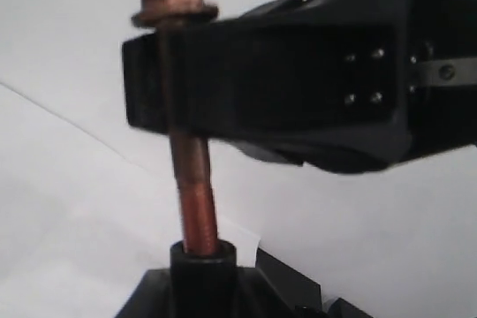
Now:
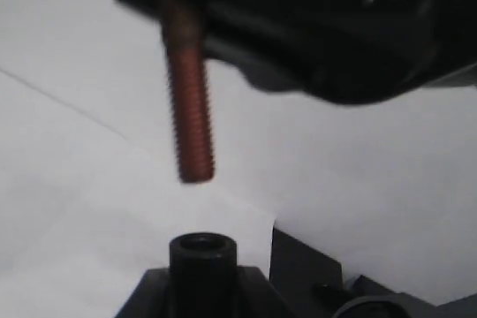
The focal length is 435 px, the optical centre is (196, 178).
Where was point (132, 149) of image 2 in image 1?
[123, 165]
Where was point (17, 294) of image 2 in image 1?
[8, 310]
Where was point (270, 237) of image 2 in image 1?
[255, 256]
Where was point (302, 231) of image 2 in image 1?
[285, 253]
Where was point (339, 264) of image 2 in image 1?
[318, 286]
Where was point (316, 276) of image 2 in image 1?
[297, 296]
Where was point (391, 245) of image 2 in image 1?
[369, 269]
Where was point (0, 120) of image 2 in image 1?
out of view
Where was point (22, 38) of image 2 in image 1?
[21, 52]
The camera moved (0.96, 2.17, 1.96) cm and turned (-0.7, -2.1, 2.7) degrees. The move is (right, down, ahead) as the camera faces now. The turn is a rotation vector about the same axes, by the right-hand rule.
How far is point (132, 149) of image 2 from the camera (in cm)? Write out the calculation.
In image 1: (123, 165)
Lens distortion: small
Without the rotation = (123, 165) rotated by (0.7, 2.1, -2.7) degrees = (139, 163)
Shift in y = 163 - 149 = 14 px
Pixels from centre = 163 - 178 = -15 px
Depth = (focal length * move down - pixels from centre * move ahead) / shift = (435 * 2.17 - (-15) * 1.96) / 14 = (943.95 - (-29.4)) / 14 = 973.35 / 14 = 69.5 cm
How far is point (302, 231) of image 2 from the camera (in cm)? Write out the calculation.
In image 1: (285, 253)
Lens distortion: small
Without the rotation = (285, 253) rotated by (0.7, 2.1, -2.7) degrees = (305, 243)
Shift in y = 243 - 231 = 12 px
Pixels from centre = 243 - 178 = 65 px
Depth = (focal length * move down - pixels from centre * move ahead) / shift = (435 * 2.17 - 65 * 1.96) / 12 = (943.95 - 127.4) / 12 = 816.55 / 12 = 68.0 cm
